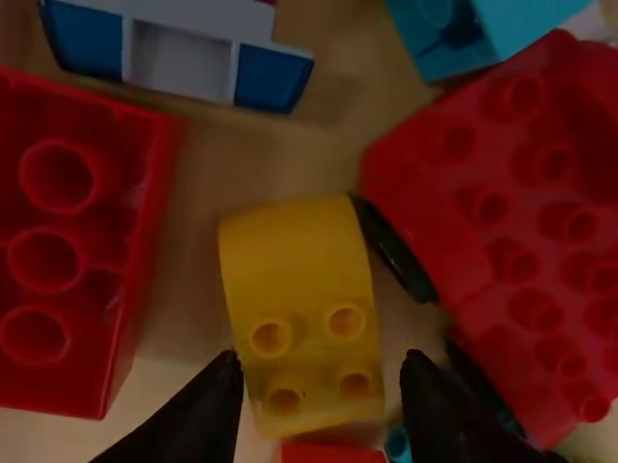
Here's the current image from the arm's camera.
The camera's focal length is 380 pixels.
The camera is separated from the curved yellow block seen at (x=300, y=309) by 8.2 cm.
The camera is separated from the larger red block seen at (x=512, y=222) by 8.4 cm.
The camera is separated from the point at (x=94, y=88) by 8.5 cm.
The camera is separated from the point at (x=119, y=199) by 7.8 cm.
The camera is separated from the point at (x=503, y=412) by 9.6 cm.
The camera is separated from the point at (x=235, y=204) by 9.7 cm.
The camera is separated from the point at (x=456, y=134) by 8.0 cm.
